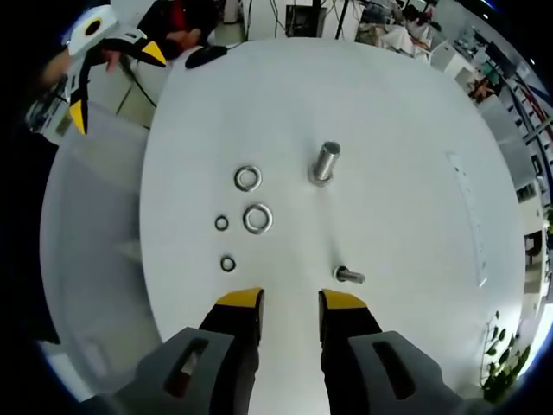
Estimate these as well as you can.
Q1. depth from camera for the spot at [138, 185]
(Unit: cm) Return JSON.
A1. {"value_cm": 22.6}

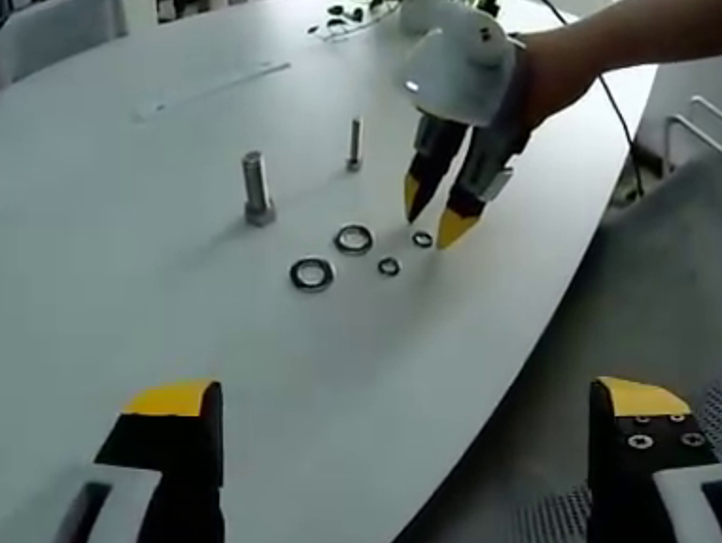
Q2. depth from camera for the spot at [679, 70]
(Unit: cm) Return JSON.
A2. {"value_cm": 150.0}

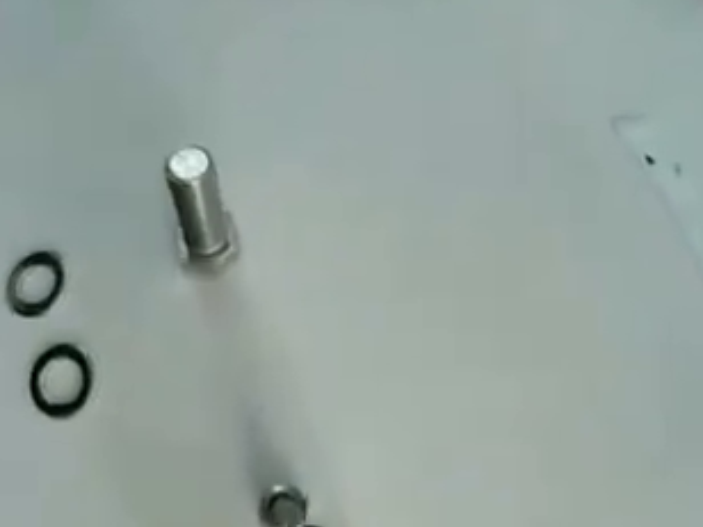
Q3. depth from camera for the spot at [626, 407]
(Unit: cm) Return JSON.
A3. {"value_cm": 22.6}

